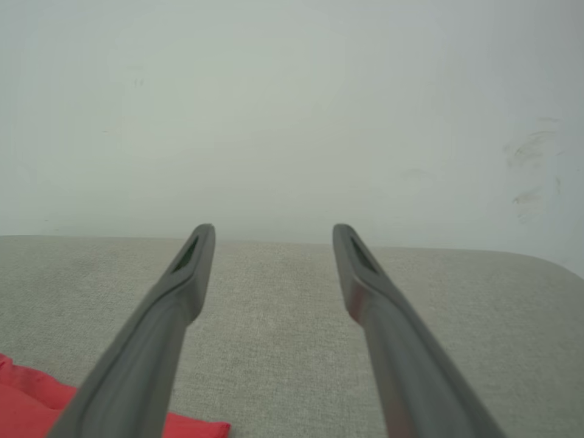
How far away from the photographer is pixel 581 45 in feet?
1.570

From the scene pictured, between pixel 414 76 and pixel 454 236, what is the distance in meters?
0.330

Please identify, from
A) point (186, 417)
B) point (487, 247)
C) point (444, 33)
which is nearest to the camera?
point (186, 417)

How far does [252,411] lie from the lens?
22.7 cm

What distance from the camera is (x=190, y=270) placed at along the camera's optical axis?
0.085m

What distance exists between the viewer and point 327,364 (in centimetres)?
26.7

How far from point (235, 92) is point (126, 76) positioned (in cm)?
22.9

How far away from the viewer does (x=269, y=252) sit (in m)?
0.452

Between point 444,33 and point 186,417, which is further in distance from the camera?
point 444,33

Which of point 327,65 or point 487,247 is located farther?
point 487,247

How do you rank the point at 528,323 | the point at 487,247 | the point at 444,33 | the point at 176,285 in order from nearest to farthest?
the point at 176,285 < the point at 528,323 < the point at 444,33 < the point at 487,247

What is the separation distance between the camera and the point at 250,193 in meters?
0.644

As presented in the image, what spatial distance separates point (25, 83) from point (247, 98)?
50.9 cm

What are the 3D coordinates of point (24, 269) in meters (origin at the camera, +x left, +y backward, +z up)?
(0.395, -0.405, -0.075)

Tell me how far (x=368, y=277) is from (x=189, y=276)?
0.165ft

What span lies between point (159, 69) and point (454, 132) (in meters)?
0.567

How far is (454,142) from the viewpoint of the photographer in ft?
1.848

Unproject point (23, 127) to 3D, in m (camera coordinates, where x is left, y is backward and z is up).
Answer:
(0.635, -0.644, 0.217)

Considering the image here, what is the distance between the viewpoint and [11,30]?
0.554m

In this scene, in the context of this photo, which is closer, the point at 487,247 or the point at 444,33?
the point at 444,33

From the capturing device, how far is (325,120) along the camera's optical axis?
22.43 inches

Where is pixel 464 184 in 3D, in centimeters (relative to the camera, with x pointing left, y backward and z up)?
(-32.9, -59.4, 6.7)

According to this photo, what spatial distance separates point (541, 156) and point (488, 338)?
1.416 ft
